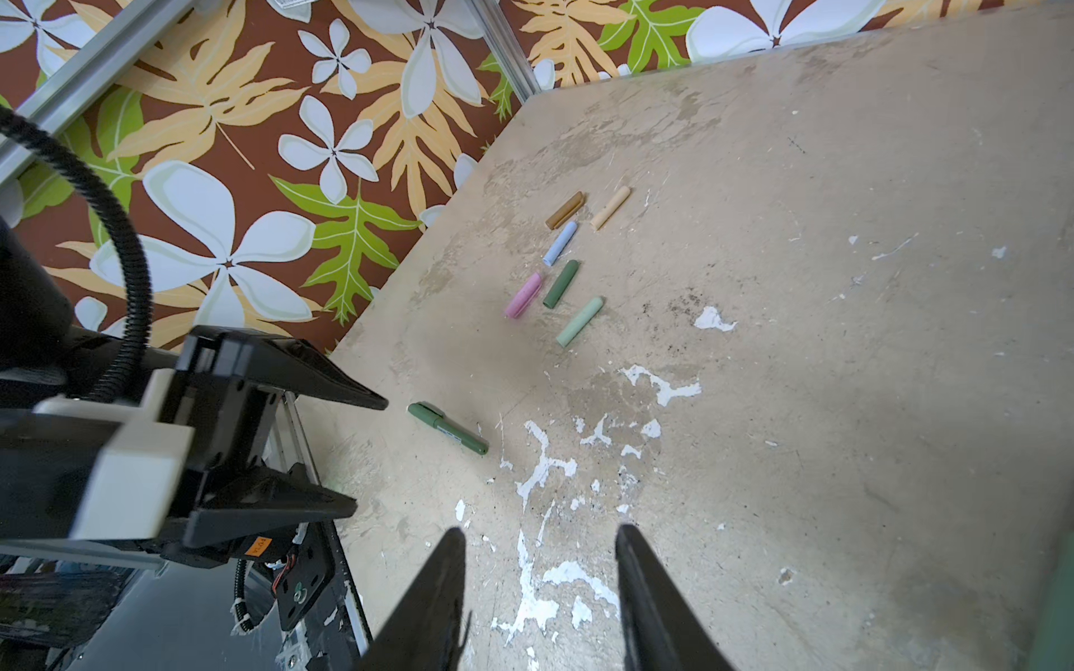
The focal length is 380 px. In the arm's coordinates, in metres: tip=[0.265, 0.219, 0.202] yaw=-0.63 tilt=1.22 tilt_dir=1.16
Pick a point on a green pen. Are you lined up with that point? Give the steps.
Green pen: at (423, 411)
Where the gripper would land if it went straight down: (703, 614)
Offset right in the picture ≈ -0.255 m
Offset up in the picture ≈ 0.194 m
Picture right, in the arm's axes = (cos(yaw), sin(yaw)) = (cos(-0.63), sin(-0.63)) = (0.808, -0.589)
Picture up, in the arm's axes = (-sin(yaw), cos(yaw)) = (0.589, 0.808)
Move = offset right * picture right + offset up * picture up = -0.255 * (0.808, -0.589) + 0.194 * (0.589, 0.808) = (-0.092, 0.307) m
Goal = tip + move = (0.265, 0.219) + (-0.092, 0.307) = (0.173, 0.526) m
Distance to move = sqrt((-0.092)^2 + 0.307^2) = 0.320 m
Lined up (within 0.02 m)? 0.320 >= 0.02, so no
